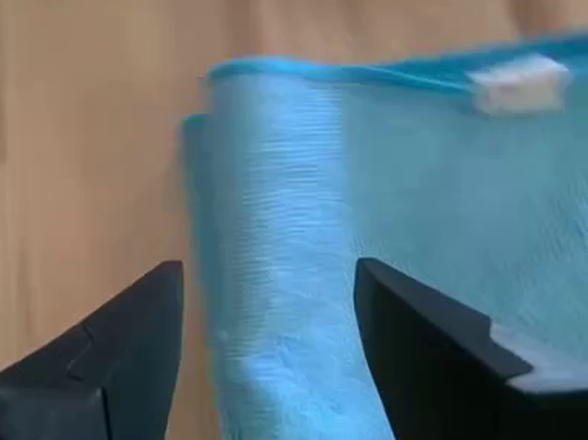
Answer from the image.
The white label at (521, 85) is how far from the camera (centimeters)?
Its depth is about 16.9 cm.

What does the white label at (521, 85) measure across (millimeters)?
Approximately 20 mm.

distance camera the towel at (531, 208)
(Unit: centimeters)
Somewhere near 16.0 cm.

